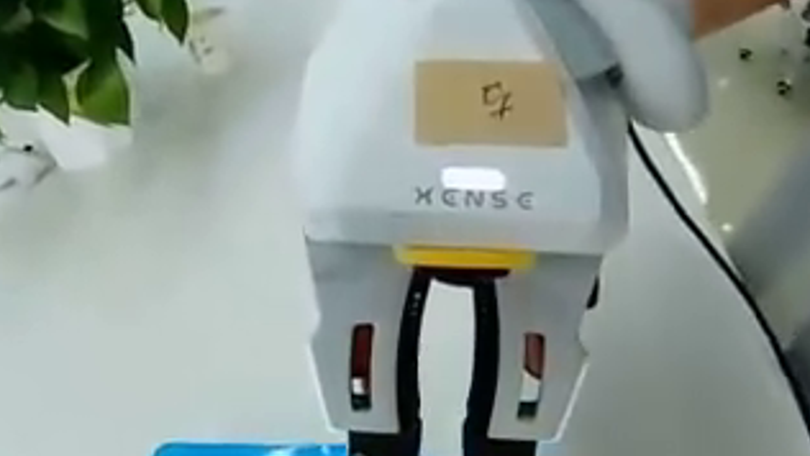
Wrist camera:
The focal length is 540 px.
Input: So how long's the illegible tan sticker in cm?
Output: I'd say 2.5 centimetres.
